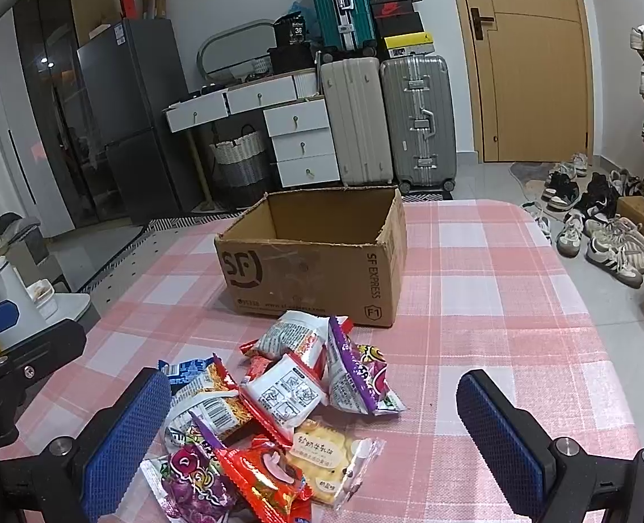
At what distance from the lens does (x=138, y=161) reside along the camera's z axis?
2160 mm

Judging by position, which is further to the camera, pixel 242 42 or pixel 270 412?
pixel 242 42

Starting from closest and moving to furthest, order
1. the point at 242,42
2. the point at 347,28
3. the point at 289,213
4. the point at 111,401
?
the point at 111,401 → the point at 289,213 → the point at 347,28 → the point at 242,42

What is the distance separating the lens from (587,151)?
2.07 metres

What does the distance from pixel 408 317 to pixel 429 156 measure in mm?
1653

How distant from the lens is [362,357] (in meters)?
0.27

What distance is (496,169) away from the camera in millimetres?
2137

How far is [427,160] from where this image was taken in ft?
6.03

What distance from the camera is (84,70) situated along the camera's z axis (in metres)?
1.80

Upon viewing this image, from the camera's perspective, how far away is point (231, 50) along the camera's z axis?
2099 millimetres

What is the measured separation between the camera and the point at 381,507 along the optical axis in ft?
0.69

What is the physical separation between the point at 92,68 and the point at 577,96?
355.0cm

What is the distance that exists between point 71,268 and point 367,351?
2632 millimetres

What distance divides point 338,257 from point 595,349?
299 millimetres

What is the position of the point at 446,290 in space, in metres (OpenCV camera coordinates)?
(0.156, 0.035, 0.419)

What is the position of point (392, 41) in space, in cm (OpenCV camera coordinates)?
(40.0, -123.5, 164.9)

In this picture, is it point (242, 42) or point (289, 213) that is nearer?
point (289, 213)

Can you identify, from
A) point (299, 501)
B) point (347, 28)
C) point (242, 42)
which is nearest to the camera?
point (299, 501)

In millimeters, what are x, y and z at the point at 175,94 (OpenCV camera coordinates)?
(-1059, -1230, 2173)

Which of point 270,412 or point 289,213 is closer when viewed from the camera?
point 270,412

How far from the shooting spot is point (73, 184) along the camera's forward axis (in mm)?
2480

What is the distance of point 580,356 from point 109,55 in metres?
2.69

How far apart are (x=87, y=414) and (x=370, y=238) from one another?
452 mm
